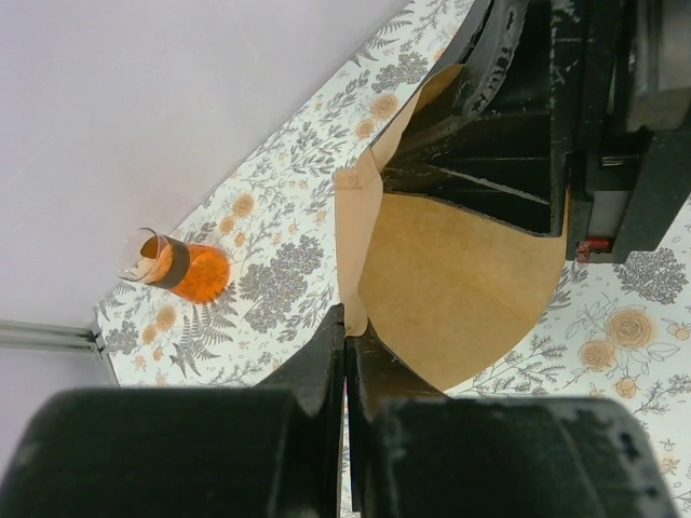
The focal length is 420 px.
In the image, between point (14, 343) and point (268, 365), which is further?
point (14, 343)

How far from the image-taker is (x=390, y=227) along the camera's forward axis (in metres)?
0.156

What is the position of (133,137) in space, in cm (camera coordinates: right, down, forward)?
(-29.0, -16.3, 55.7)

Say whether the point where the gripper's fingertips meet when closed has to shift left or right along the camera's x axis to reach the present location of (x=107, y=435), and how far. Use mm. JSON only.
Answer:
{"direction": "left", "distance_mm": 16}

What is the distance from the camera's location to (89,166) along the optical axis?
0.550 metres

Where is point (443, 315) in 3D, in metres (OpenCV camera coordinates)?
(0.033, 0.020, 0.155)

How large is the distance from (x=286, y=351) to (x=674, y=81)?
54.1 centimetres

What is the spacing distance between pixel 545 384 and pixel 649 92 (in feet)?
1.401

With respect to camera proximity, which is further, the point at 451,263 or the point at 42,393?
the point at 42,393

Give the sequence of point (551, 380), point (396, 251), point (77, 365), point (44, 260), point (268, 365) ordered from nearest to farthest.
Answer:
1. point (396, 251)
2. point (551, 380)
3. point (268, 365)
4. point (44, 260)
5. point (77, 365)

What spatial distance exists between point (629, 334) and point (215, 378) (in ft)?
1.684

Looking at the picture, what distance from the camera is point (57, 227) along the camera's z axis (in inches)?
23.07

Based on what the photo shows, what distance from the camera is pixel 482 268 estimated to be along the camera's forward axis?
0.161 m

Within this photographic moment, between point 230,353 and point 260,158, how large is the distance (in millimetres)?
305

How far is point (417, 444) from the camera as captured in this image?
0.102 feet

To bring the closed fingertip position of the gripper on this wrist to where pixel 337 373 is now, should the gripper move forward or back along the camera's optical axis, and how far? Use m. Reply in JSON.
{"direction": "back", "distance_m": 0.060}

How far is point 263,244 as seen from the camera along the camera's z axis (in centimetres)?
62.6

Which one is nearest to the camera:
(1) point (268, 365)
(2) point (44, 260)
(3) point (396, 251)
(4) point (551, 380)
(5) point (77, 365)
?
(3) point (396, 251)

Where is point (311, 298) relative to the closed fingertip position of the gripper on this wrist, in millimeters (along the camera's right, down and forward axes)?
(-52, 32, 421)

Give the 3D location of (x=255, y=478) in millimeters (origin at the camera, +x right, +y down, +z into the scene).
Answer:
(-7, 15, 29)

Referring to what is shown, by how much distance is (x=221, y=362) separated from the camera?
60.2cm

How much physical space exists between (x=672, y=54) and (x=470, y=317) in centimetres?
10.7

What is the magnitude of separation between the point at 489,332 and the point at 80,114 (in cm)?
54.6

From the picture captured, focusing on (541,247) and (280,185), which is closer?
(541,247)

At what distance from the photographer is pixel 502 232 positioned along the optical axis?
6.34 inches

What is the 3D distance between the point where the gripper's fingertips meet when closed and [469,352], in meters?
0.048

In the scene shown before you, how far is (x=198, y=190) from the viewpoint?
26.83 inches
